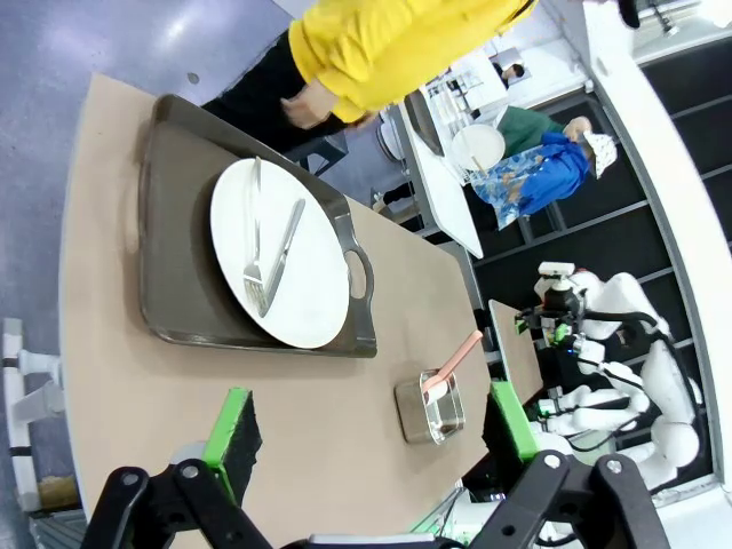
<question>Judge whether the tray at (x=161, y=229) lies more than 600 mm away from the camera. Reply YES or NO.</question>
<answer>NO</answer>
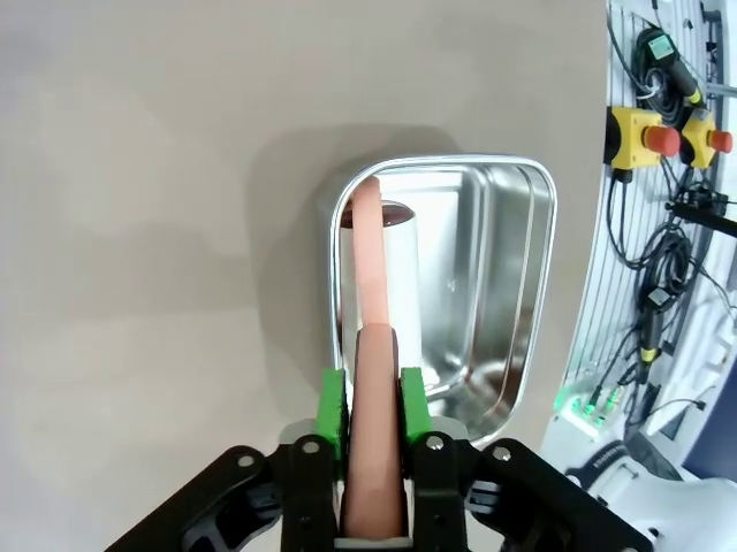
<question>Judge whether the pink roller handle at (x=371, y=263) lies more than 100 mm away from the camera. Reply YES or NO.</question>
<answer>YES</answer>
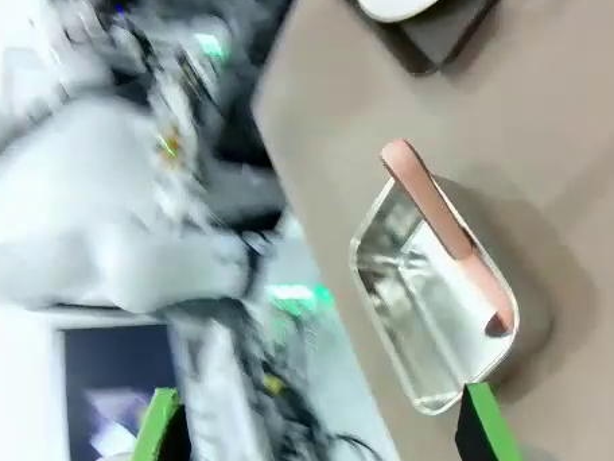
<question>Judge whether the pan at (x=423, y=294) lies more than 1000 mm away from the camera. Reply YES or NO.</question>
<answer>NO</answer>
